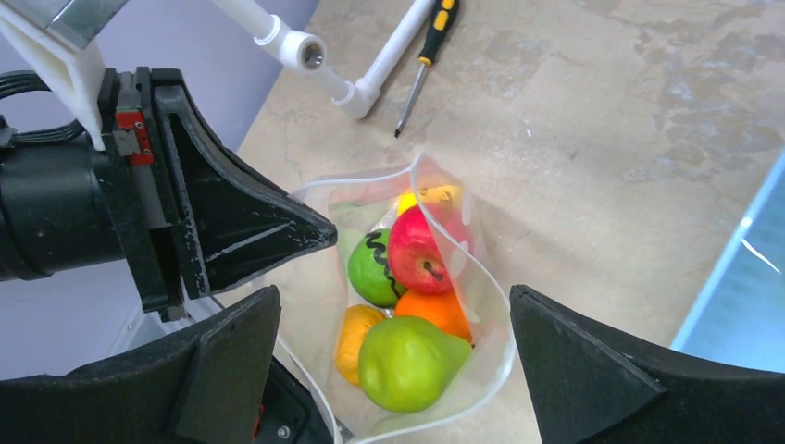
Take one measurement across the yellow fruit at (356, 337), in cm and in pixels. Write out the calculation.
Actual span ≈ 6.4 cm
Endpoints: (342, 374), (368, 306)
Span in the image = √((368 − 342)² + (374 − 306)²) = 73 px
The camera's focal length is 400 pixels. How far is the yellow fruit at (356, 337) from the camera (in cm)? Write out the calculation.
Distance = focal length × actual span / span in the image = 400 × 6.4 / 73 = 35.1 cm
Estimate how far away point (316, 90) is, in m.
0.593
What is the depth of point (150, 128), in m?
0.147
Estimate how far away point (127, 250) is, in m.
0.161
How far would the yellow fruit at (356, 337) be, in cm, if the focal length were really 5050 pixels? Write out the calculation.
Distance = focal length × actual span / span in the image = 5050 × 6.4 / 73 = 442.7 cm
